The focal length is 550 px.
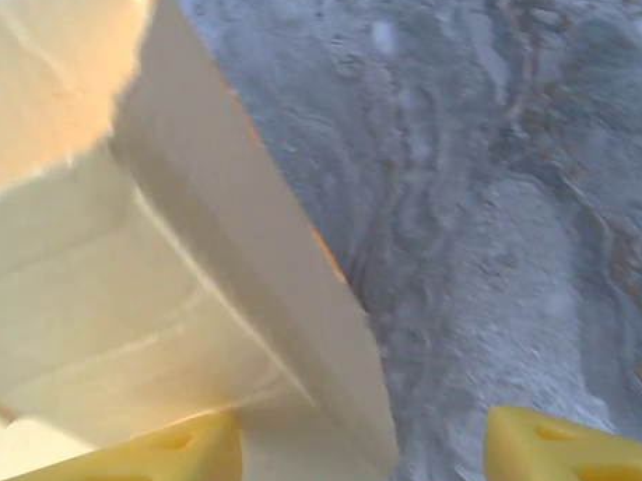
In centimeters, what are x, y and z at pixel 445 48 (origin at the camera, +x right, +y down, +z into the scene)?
(7.0, -10.8, 30.1)

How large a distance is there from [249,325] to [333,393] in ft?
0.086

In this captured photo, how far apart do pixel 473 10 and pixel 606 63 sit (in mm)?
89

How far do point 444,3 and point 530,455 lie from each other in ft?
0.994

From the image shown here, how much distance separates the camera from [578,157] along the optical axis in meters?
0.233

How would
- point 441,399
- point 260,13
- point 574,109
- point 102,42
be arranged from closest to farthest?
point 102,42, point 441,399, point 574,109, point 260,13

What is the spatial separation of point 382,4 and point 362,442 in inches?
12.16

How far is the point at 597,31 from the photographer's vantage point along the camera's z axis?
25.6cm

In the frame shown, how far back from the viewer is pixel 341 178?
0.296 meters

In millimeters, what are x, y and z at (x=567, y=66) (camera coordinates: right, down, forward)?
(120, -85, 256)

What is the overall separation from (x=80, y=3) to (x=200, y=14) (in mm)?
410

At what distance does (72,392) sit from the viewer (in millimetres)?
82

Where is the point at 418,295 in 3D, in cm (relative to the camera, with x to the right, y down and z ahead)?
(4.4, 2.5, 24.2)

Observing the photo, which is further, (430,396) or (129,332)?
(430,396)

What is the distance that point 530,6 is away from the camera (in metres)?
0.285

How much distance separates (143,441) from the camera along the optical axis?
3.22 inches

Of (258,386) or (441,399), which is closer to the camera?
(258,386)

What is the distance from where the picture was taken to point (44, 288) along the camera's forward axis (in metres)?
0.066

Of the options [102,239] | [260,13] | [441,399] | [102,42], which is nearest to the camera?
[102,239]

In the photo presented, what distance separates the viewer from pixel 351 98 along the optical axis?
320mm

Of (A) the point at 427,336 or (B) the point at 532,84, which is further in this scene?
(B) the point at 532,84

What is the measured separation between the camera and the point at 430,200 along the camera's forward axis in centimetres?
26.2
